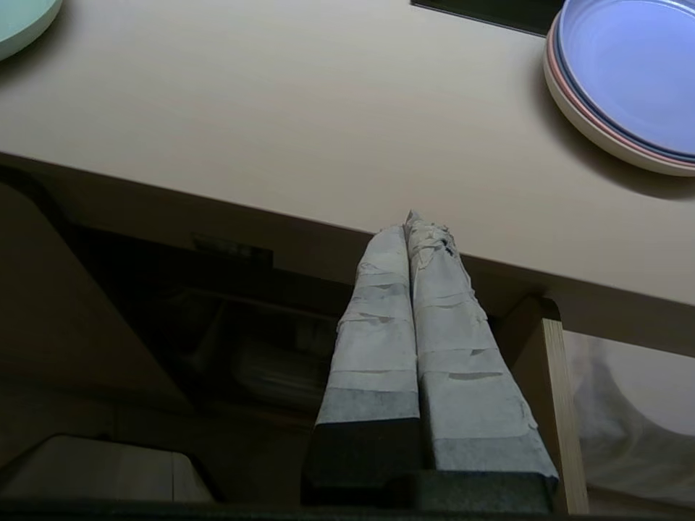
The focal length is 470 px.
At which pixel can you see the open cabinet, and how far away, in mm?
(229,325), 914 mm

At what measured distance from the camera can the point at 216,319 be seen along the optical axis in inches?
36.07

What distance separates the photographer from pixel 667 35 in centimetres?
39.5

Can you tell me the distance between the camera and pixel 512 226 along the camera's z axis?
32.0 cm

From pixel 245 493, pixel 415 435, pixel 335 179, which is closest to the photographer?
pixel 415 435

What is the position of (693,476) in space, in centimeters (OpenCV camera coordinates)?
(59.3, 37.1, 77.4)

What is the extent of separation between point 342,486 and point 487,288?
0.952ft

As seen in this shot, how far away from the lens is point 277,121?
0.340 metres

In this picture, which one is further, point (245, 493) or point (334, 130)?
point (245, 493)

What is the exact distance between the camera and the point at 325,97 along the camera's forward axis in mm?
358

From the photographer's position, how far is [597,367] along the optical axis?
0.713 metres

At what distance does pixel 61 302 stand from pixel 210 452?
66.4 centimetres

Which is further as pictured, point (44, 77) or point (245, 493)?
point (245, 493)

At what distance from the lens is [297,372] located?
2.904ft

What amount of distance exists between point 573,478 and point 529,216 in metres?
0.172

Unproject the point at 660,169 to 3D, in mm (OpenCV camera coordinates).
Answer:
(234, -68, 340)

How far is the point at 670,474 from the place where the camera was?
78.5cm

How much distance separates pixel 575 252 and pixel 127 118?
0.320m
